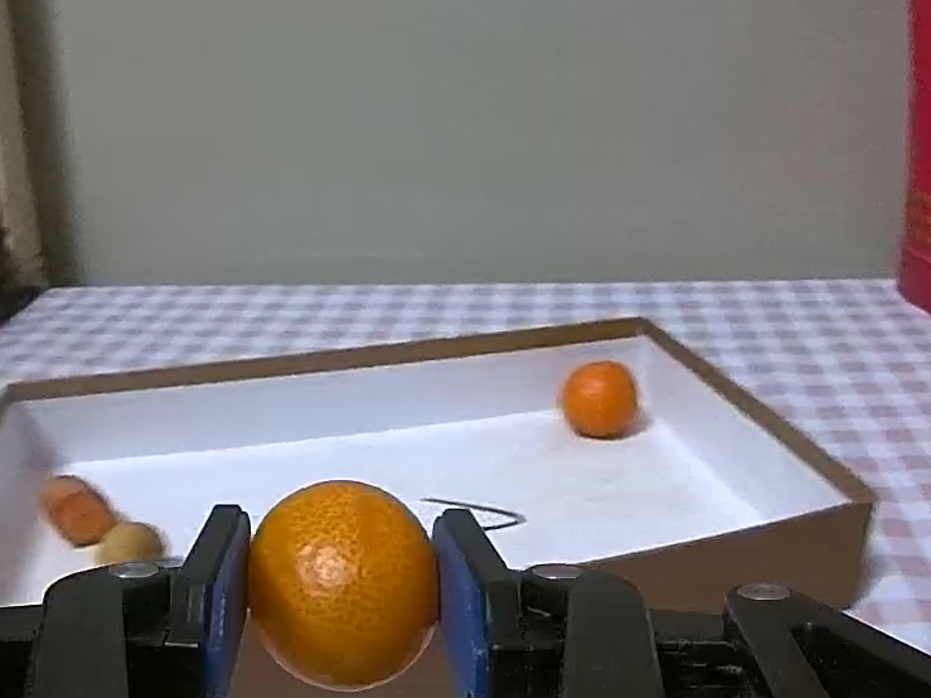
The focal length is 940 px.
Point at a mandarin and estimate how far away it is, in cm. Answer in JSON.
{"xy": [340, 567], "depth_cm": 13.6}
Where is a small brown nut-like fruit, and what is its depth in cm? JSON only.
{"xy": [81, 515], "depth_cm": 37.5}
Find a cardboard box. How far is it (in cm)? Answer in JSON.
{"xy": [718, 493], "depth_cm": 38.2}
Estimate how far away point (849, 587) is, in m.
0.29
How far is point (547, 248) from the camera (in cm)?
73.8
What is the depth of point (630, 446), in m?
0.43
